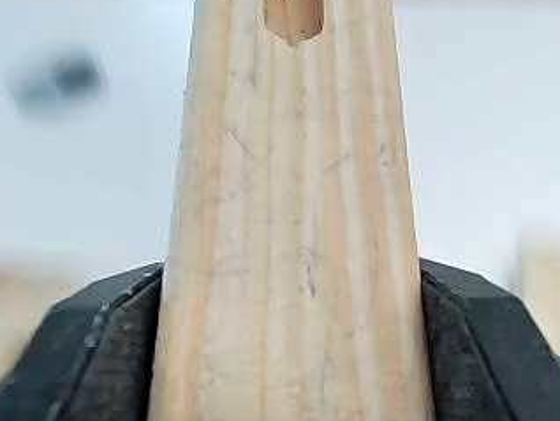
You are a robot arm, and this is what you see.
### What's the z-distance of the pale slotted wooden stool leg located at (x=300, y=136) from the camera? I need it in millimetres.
About 94 mm

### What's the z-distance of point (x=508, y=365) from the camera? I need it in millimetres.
About 60 mm

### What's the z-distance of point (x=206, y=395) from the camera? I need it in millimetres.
About 71 mm

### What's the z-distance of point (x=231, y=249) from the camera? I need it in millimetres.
About 82 mm

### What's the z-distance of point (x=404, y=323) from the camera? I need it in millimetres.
About 78 mm

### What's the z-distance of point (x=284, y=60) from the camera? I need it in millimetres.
About 101 mm

